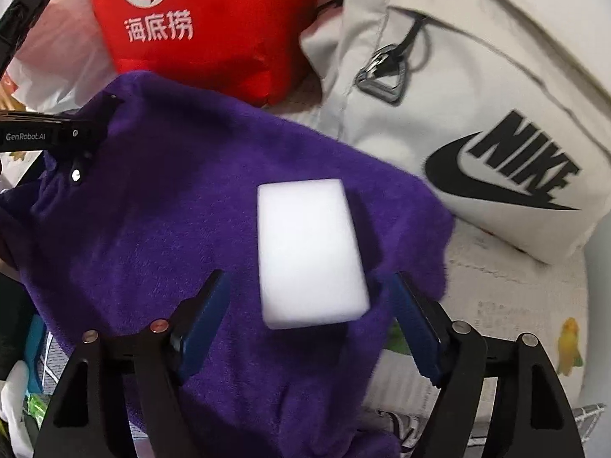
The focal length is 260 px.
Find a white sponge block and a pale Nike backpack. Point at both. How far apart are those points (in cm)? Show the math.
White sponge block: at (313, 281), depth ≈ 12.0 cm
Pale Nike backpack: at (442, 76), depth ≈ 12.7 cm
Offset in the image plane ≈ 13.8 cm
Depth offset = 12.7 - 12.0 = 0.7 cm
Distance = sqrt(offset in the image plane^2 + depth offset^2) = sqrt(13.8^2 + 0.7^2) = 13.8 cm
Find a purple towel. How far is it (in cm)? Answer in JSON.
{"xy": [109, 253], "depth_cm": 14.5}
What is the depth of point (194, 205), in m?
0.174
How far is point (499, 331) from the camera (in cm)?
14.3
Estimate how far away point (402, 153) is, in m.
0.162
